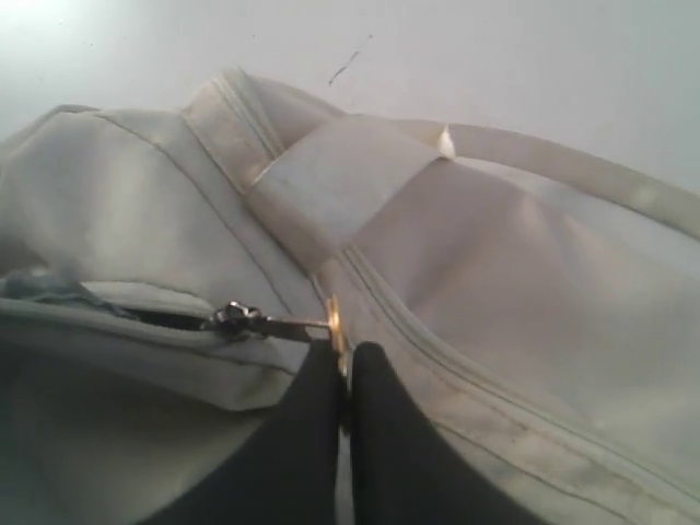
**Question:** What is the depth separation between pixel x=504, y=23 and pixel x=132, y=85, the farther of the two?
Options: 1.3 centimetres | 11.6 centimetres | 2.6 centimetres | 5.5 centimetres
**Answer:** 5.5 centimetres

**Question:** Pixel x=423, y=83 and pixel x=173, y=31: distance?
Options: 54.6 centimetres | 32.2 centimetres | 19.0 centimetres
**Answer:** 19.0 centimetres

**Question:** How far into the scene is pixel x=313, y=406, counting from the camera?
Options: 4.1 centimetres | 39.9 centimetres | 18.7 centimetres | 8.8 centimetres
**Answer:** 8.8 centimetres

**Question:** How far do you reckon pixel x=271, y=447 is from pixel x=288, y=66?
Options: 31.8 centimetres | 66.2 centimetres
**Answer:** 31.8 centimetres

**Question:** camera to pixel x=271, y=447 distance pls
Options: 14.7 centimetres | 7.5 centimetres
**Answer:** 7.5 centimetres

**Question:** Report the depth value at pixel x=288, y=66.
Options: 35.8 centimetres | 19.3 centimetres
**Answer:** 35.8 centimetres

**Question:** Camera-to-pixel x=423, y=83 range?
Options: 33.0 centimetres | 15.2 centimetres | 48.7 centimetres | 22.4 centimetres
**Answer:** 33.0 centimetres

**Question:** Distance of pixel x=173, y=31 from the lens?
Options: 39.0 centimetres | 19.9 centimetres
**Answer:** 39.0 centimetres

